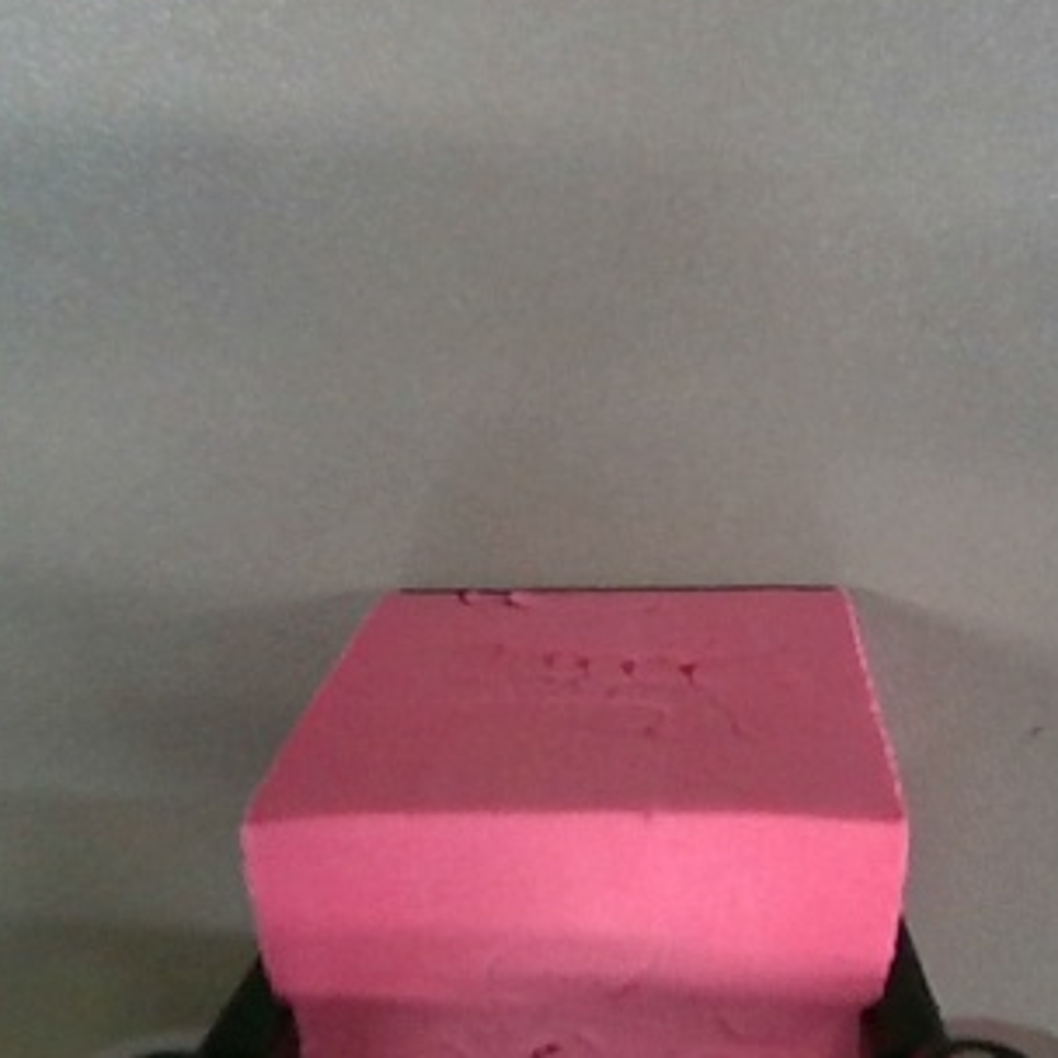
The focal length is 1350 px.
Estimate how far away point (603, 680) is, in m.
0.15
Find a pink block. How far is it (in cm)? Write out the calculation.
Pixel: (579, 840)
Opposite edges: (262, 937), (892, 937)
Apparent size = 892 − 262 = 630 px
True size ≈ 5.8 cm
Depth = focal length × true size ÷ apparent size = 1350 × 5.8 ÷ 630 = 12.4 cm
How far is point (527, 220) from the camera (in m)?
0.17
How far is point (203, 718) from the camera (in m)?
0.18
